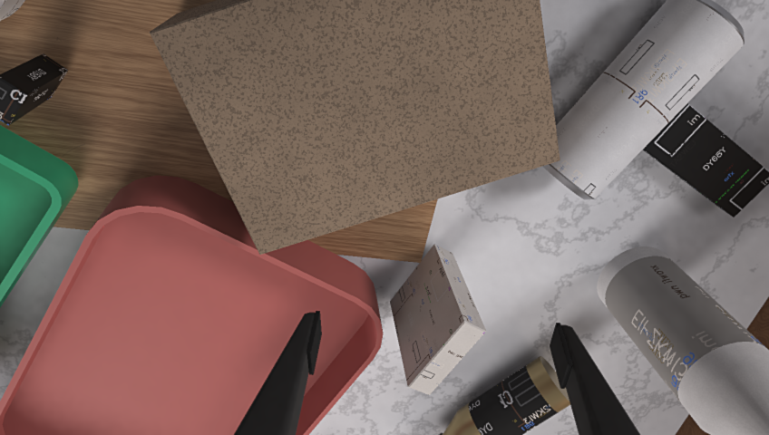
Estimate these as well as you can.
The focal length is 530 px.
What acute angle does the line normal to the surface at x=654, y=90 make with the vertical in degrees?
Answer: roughly 23°
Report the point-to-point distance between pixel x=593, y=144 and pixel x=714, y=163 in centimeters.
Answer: roughly 12.3 cm
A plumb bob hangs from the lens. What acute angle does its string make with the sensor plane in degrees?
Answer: roughly 60°
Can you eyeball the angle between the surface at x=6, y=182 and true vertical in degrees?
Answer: roughly 90°
